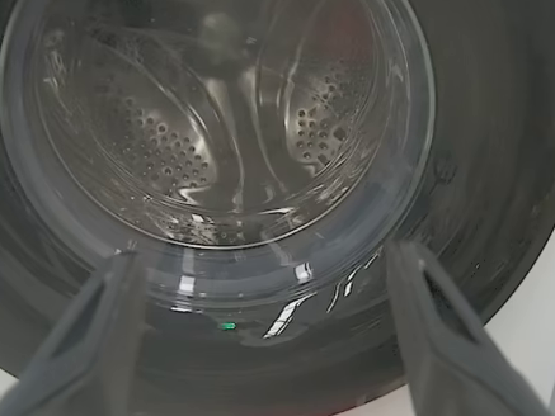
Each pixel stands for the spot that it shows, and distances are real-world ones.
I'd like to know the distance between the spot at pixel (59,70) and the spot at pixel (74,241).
around 4.8 in
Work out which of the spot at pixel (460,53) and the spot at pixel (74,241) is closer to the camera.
the spot at pixel (460,53)
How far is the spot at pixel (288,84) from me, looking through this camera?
around 16.3 in
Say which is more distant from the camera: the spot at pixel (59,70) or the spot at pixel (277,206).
the spot at pixel (277,206)
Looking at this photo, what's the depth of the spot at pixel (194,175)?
around 17.7 in
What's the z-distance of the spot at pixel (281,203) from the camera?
around 18.0 in
